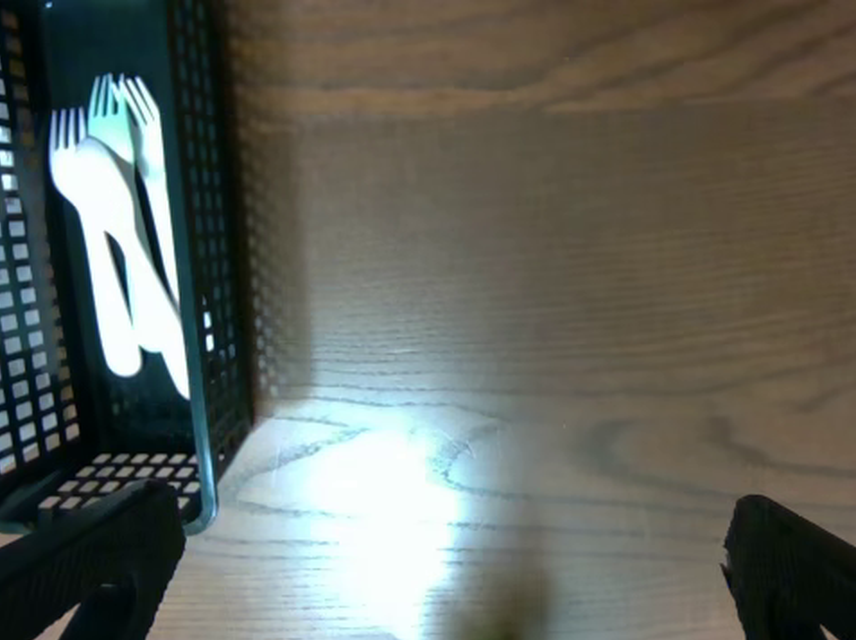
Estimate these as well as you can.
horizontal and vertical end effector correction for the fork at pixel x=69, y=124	Left: 22 cm and up: 4 cm.
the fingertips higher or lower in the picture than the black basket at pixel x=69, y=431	Lower.
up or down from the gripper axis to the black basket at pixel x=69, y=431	Down.
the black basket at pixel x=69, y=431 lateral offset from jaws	Left: 23 cm.
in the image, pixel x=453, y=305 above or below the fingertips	Above.
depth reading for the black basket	34 cm.
